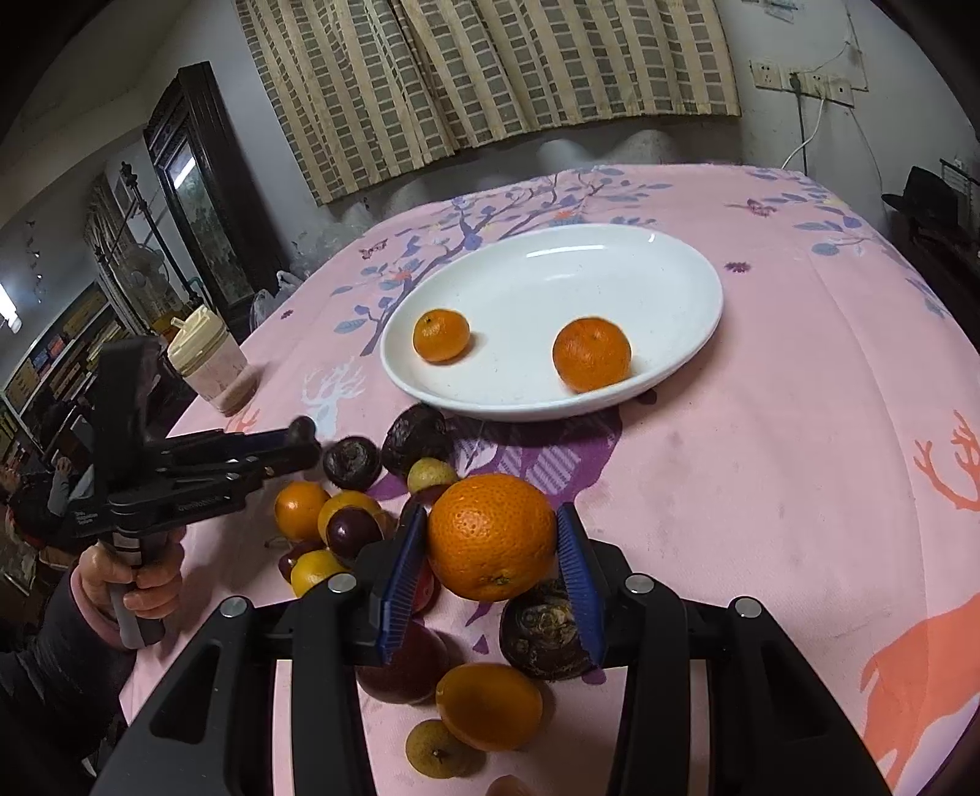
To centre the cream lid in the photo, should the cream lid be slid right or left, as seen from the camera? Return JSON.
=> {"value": "right"}
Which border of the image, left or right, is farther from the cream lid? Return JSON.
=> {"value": "right"}
